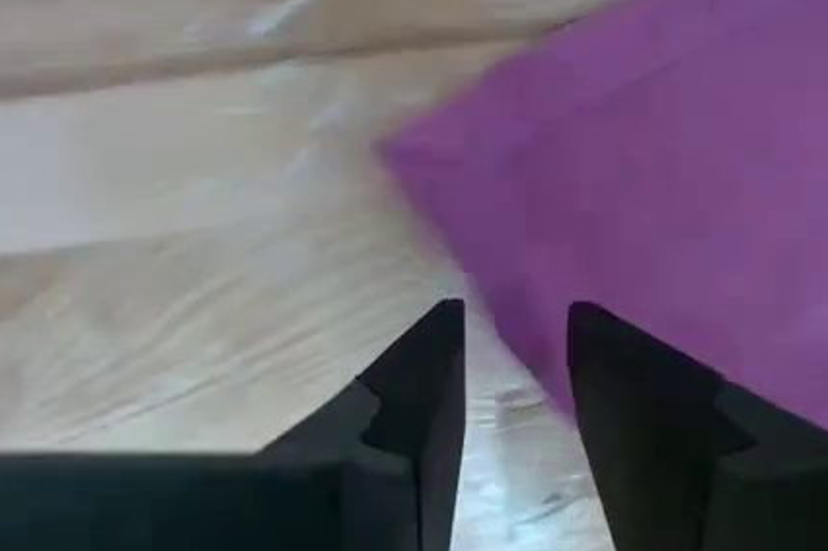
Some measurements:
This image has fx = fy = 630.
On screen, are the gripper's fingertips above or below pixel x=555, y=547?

Above.

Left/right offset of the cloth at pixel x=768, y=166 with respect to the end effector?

1.8 in to the right.

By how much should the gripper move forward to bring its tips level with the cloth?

About 0.8 in.

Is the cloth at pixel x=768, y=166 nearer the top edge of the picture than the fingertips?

Yes.

